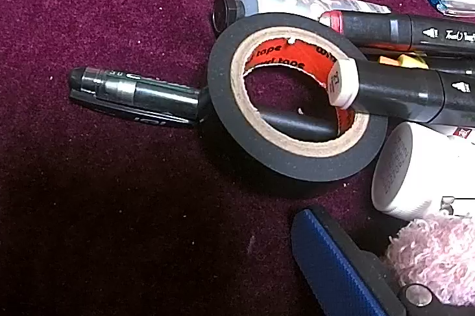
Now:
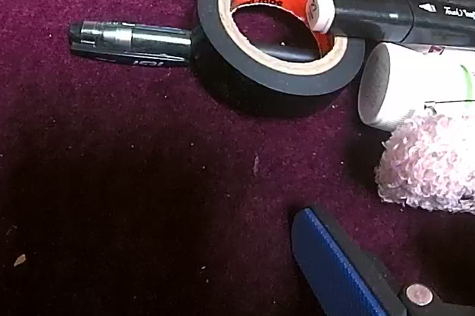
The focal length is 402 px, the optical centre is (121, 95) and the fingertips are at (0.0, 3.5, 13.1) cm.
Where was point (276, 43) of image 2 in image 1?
[291, 110]
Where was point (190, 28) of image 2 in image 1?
[199, 87]
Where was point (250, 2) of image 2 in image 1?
[268, 62]
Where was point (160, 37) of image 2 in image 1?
[166, 94]
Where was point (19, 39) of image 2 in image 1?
[19, 77]
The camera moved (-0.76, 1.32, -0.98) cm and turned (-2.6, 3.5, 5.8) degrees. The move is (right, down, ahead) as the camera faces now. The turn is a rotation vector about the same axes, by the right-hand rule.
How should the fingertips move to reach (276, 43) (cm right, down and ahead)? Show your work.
Match in image 1: (291, 110)
Lens distortion: too large to triangulate
Estimated depth ≈ 15.0 cm
Right of the camera ≈ 6.1 cm
Down from the camera ≈ -2.1 cm
Offset = (right, down, depth) - fingertips = (6.1, -2.1, 15.0) - (0.0, 3.5, 13.1) = (6.1, -5.6, 1.9) cm
Is that point where the fingertips would close? no
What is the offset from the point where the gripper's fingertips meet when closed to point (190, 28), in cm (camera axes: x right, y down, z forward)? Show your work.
Match in image 1: (199, 87)
Lens distortion: small
Without the rotation = (199, 87) rotated by (2.6, -3.5, -5.8) degrees = (172, 62)
Shift in y = 62 - 28 = 34 px
Pixels from centre = 62 - 95 = -33 px
Depth = (focal length * move down - pixels from centre * move ahead) / shift = (402 * 1.32 - (-33) * (-0.98)) / 34 = (530.64 - 32.34) / 34 = 498.3 / 34 = 14.7 cm
Right of the camera = (x - centre x) * depth / focal length = (190 - 121) * 14.7 / 402 = 2.5 cm
Down from the camera = (y - centre y) * depth / focal length = (28 - 95) * 14.7 / 402 = -2.4 cm
Offset = (right, down, depth) - fingertips = (2.5, -2.4, 14.7) - (0.0, 3.5, 13.1) = (2.5, -5.9, 1.6) cm
Is that point where the fingertips would close? no
